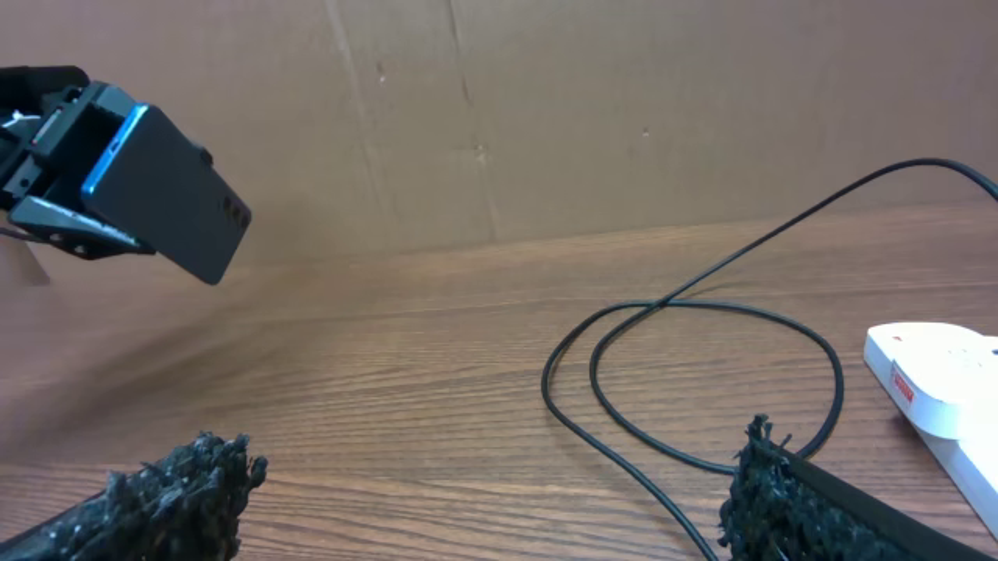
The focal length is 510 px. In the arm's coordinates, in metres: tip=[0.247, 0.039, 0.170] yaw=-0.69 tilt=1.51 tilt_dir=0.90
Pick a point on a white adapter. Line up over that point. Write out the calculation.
White adapter: pixel (930, 359)
Where the gripper would land: below the image
Error right in the image: about 0.212 m
Error up in the image: about 0.153 m
Image right, in the arm's axes = (cos(yaw), sin(yaw)) = (cos(-0.69), sin(-0.69)) = (0.771, -0.637)
Image up, in the arm's axes = (-sin(yaw), cos(yaw)) = (0.637, 0.771)
Move = error right * image right + error up * image up = 0.212 * (0.771, -0.637) + 0.153 * (0.637, 0.771) = (0.261, -0.017) m
Goal = tip + move = (0.247, 0.039) + (0.261, -0.017) = (0.508, 0.022) m
Length of the move = sqrt(0.261^2 + (-0.017)^2) = 0.262 m
Lined up already (within 0.02 m)? 0.262 >= 0.02, so no
